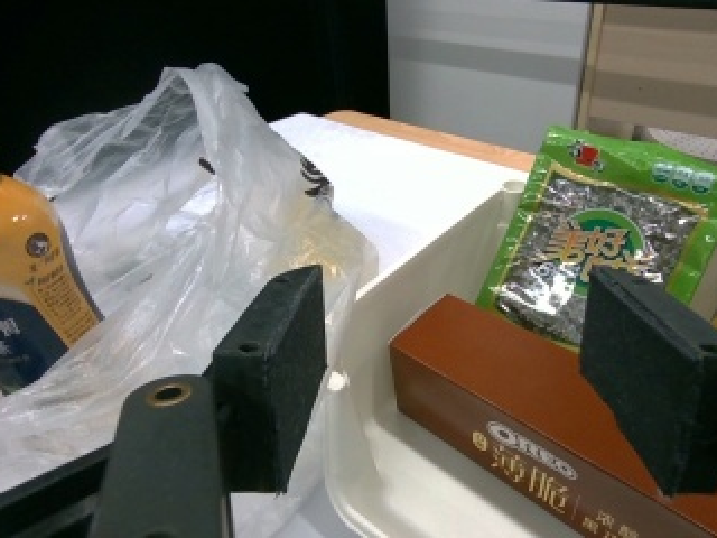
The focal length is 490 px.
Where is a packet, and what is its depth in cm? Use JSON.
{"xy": [630, 207], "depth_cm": 25.6}
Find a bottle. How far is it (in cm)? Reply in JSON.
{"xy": [10, 276], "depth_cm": 20.6}
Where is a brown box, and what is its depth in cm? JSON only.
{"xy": [491, 386], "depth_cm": 20.9}
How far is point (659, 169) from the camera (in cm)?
24.7
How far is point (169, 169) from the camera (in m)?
0.360
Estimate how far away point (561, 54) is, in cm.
138.7
